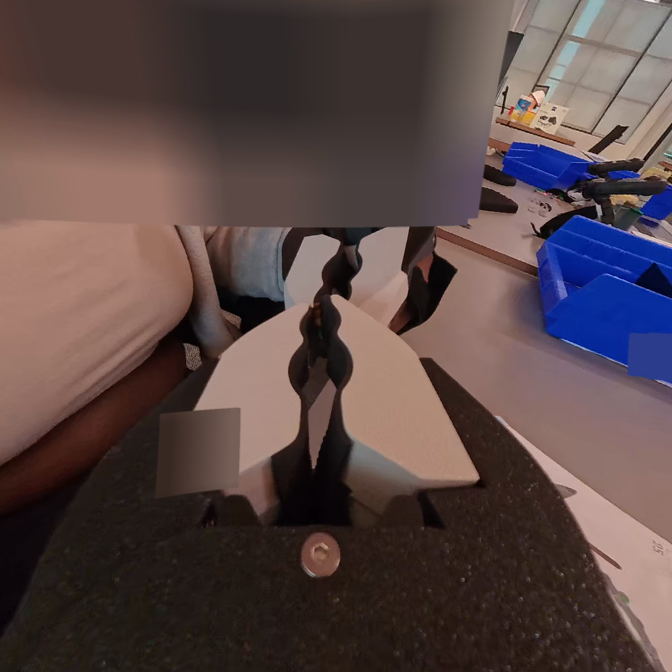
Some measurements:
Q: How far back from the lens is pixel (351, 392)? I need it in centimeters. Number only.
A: 8.4
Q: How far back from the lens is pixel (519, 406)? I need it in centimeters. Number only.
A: 33.8
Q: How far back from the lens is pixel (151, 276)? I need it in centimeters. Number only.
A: 24.0
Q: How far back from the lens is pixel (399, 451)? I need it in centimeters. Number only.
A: 7.0
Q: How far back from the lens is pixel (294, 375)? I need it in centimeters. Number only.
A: 9.3
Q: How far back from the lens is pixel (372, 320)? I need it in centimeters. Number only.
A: 11.2
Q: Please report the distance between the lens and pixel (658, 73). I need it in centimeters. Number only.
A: 487.5
